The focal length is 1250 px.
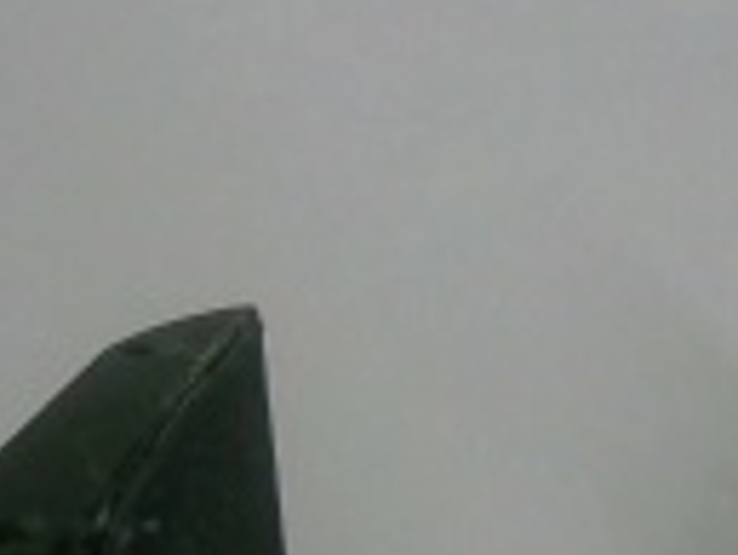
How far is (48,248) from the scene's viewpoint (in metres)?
0.214

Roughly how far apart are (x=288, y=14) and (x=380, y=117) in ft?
0.103

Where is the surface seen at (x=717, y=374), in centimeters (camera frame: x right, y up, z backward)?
(4.6, -1.3, -16.0)

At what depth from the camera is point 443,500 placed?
0.164 meters

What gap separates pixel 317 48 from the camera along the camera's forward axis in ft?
0.716

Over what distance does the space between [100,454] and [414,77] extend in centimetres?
13.7

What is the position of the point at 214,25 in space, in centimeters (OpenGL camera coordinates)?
(-2.5, 4.3, -23.0)

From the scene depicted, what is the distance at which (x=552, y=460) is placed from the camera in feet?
0.531

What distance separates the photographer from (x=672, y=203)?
7.00 inches

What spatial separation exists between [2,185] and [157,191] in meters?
0.030

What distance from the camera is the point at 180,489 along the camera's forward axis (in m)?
0.084

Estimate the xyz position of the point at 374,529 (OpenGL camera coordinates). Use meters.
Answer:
(0.001, -0.034, -0.166)

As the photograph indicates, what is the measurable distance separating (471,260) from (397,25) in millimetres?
51

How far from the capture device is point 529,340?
173 mm

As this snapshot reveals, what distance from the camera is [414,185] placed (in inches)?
7.70

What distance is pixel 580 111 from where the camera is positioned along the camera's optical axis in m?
0.193
